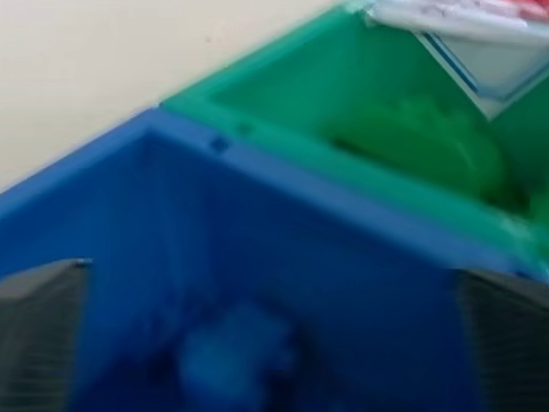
Q: Depth estimate for the point at (318,180), please.
A: 0.165 meters
Q: Is the point at (485,175) at less than 0.1 meters from the camera? True or false?
A: False
Q: What's the depth of the point at (131,154) in this frame?
A: 0.183 meters
Q: I need the actual distance from the point at (460,84) to the point at (318,180), not the on-screen one.
A: 0.129 meters
Q: What's nearer the camera in this picture, the point at (176,335) or the point at (25,233)?
A: The point at (25,233)
Q: the camera and the point at (460,84) more than 0.4 meters apart? True or false?
A: False
Q: How much distance separates the camera from the point at (268,162)?
A: 0.172 meters
